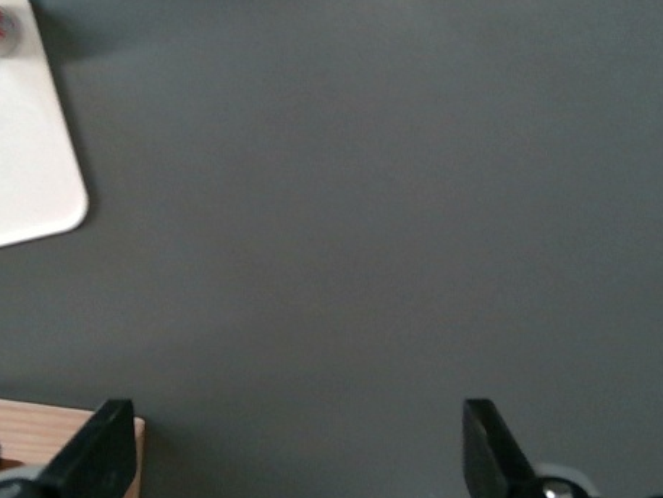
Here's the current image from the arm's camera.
Query: What is the Euclidean distance between the surface at [262, 128] and the surface at [390, 157]? Give it in cm. Round it. Leave out the unit.
Result: 14
Query: What's the distance to the surface at [148, 126] from the camera position? Give it in cm. Round it. Leave out the unit.
Result: 57
Query: What's the range from the camera to the surface at [390, 157]? Give it in cm. Round it. Leave out the unit.
Result: 59
Query: Report the depth value at the surface at [38, 57]. Give it in cm. Round it. Leave out the unit.
Result: 55
Query: Please tell me the depth of the surface at [262, 128] as seen from the camera. Give it in cm. Round it. Leave out the unit.
Result: 58
Query: What distance is the surface at [414, 217] from the camera at? Give it in cm. Round it. Leave out the unit.
Result: 60
